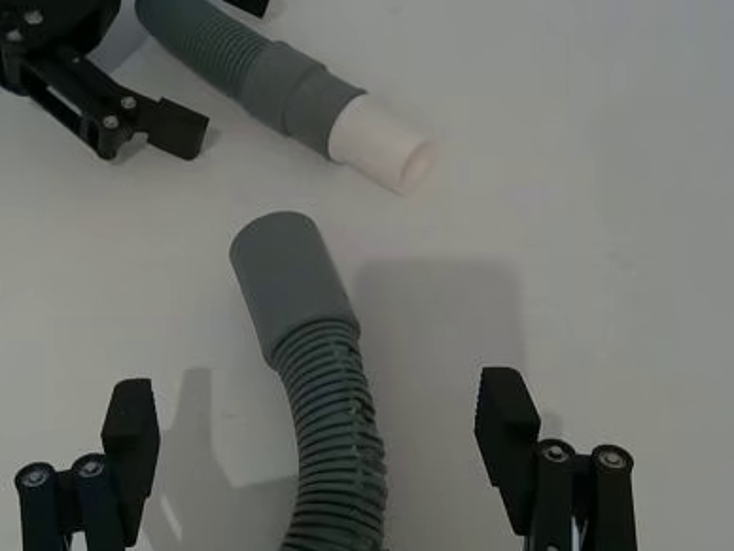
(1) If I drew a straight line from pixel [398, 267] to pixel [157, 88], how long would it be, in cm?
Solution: 12.7 cm
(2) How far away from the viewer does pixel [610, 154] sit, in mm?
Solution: 269 mm
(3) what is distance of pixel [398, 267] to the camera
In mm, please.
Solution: 244 mm
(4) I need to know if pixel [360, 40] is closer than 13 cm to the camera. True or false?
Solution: false
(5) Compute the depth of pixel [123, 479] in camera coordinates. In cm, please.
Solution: 14.7 cm
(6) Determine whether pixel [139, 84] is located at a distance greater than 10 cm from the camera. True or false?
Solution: true
